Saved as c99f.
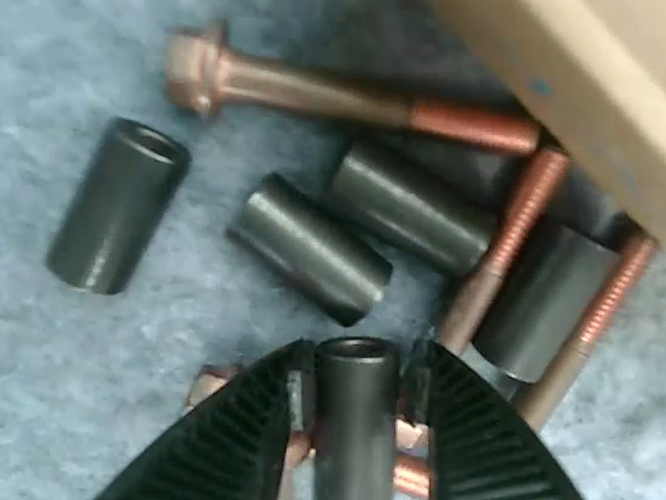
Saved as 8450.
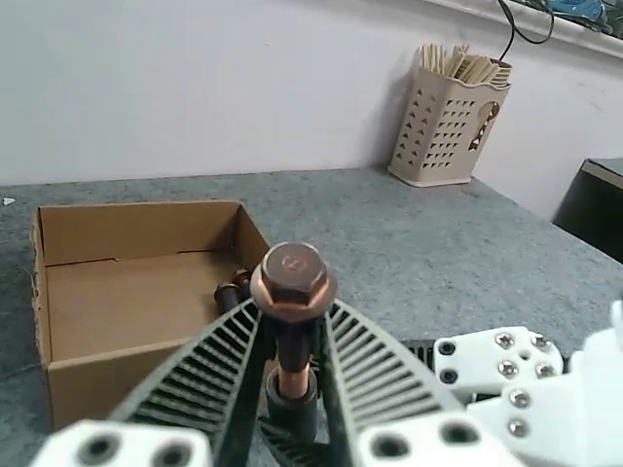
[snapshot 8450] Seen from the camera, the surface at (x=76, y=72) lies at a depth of 0.42 m.
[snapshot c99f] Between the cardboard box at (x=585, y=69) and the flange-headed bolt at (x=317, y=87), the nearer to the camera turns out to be the cardboard box.
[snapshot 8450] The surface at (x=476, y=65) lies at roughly 0.66 m from the camera.
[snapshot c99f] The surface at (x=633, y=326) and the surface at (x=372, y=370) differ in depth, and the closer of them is the surface at (x=372, y=370).
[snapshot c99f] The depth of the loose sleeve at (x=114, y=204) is 0.11 m.
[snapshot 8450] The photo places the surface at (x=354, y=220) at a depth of 0.53 m.
